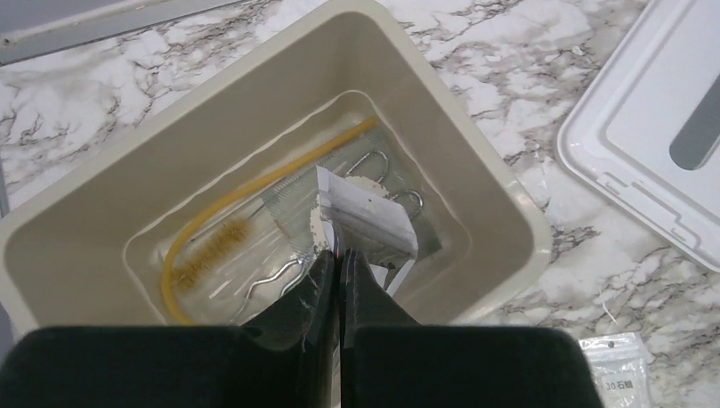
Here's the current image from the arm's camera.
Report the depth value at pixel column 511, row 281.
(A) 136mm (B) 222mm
B
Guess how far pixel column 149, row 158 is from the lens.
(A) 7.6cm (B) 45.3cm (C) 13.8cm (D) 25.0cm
D
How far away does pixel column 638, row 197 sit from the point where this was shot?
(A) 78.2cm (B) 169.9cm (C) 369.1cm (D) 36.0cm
D
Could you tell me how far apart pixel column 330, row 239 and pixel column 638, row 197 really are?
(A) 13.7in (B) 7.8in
A
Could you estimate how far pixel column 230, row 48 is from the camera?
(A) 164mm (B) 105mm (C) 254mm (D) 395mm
D
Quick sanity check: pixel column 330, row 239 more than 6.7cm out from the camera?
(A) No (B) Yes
B
